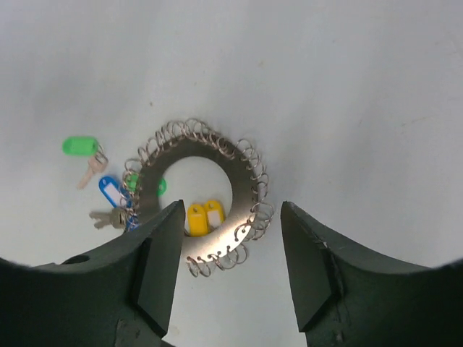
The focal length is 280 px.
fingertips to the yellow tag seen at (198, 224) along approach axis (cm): 6.8
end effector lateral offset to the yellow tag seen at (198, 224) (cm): left: 3.7
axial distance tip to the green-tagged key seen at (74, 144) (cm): 16.4
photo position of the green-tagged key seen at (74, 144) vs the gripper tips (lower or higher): higher
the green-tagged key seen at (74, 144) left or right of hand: left
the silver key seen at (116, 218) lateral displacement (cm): left: 13.6
